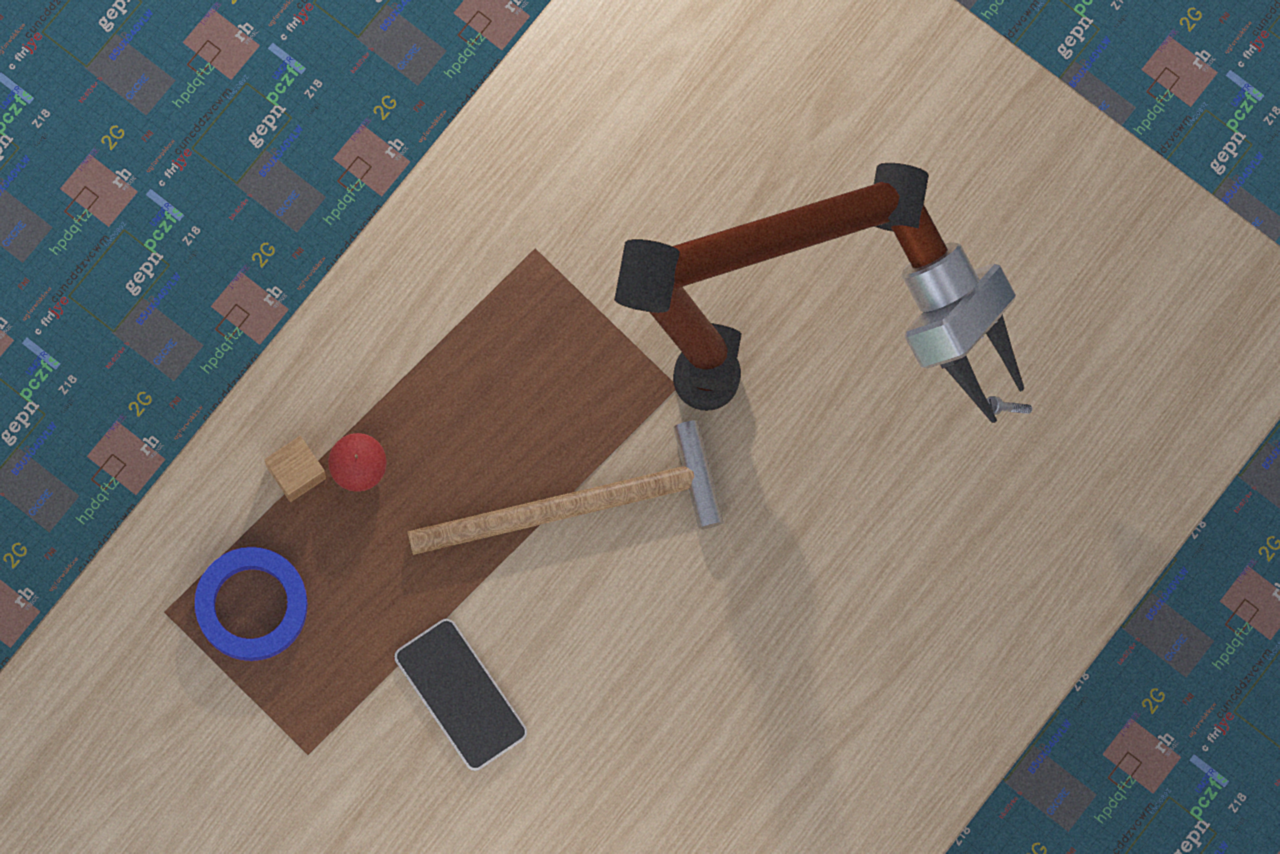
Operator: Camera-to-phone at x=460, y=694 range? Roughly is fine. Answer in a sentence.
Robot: That's 4.6 metres.
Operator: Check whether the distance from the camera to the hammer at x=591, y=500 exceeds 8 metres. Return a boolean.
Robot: False
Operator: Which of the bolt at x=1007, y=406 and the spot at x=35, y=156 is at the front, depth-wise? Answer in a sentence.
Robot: It looks like the bolt at x=1007, y=406 is nearer.
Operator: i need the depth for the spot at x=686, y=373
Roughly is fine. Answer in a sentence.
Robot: It's 4.5 metres away.
